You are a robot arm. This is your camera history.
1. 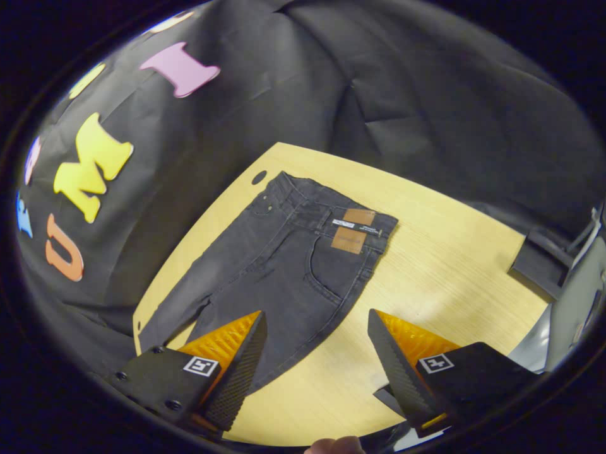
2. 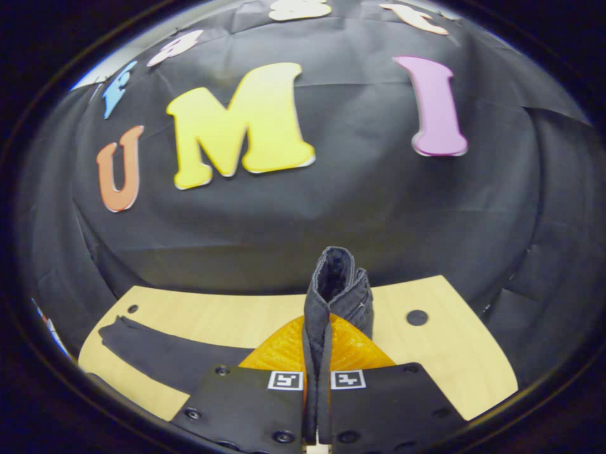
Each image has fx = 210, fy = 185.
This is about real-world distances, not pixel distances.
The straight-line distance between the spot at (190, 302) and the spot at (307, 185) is 525 millimetres.
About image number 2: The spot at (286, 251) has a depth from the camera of 479 millimetres.
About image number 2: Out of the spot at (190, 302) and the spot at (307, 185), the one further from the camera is the spot at (190, 302).
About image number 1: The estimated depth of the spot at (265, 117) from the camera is 562 millimetres.
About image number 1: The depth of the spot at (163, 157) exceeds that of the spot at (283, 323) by 221 millimetres.
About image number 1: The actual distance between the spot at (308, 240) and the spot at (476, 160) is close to 808 millimetres.
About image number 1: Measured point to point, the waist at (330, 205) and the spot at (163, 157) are 531 millimetres apart.
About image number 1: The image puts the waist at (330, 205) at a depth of 320 millimetres.
